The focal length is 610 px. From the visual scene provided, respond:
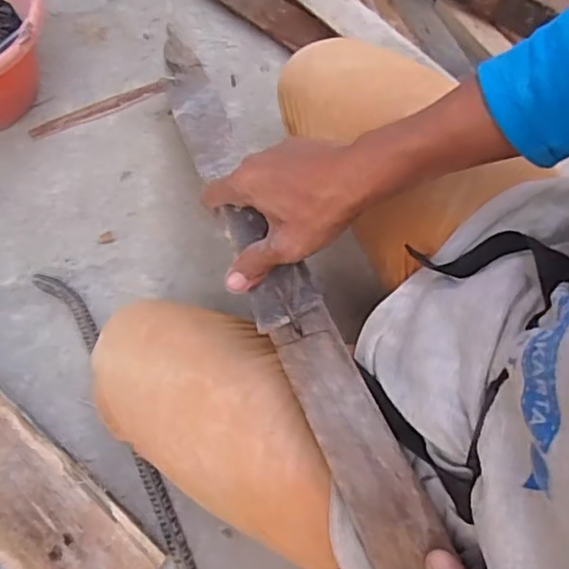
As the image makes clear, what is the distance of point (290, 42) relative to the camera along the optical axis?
2.880ft

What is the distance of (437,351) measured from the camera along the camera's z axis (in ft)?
1.461

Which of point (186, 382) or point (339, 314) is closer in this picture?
point (186, 382)

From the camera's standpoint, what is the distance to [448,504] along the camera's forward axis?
40.9 centimetres

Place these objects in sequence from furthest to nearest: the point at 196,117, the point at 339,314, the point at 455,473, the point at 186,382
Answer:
1. the point at 339,314
2. the point at 196,117
3. the point at 186,382
4. the point at 455,473

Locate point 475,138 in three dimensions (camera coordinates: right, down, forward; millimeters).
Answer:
(121, -93, 401)

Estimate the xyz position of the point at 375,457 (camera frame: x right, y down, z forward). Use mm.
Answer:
(61, 117, 426)

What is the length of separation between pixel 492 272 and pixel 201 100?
41.4 cm

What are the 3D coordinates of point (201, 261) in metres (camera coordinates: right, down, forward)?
(-0.106, -0.029, 0.768)

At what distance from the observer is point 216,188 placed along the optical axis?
46.4 cm

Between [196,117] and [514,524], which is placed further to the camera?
[196,117]

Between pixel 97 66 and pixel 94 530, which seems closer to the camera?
pixel 94 530

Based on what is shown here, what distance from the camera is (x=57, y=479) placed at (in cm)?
59.9

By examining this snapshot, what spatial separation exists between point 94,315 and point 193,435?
0.284 meters

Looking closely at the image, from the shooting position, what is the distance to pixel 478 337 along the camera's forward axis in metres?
0.420

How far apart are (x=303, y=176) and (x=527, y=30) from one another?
0.564 m

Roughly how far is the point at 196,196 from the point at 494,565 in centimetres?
60.2

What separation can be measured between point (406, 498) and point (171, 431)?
0.659 feet

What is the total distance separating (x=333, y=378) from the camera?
47.2 cm

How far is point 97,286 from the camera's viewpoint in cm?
73.0

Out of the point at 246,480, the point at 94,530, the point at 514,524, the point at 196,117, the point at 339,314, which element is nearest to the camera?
the point at 514,524

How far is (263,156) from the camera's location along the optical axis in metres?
0.460

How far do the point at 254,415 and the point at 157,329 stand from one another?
5.69 inches
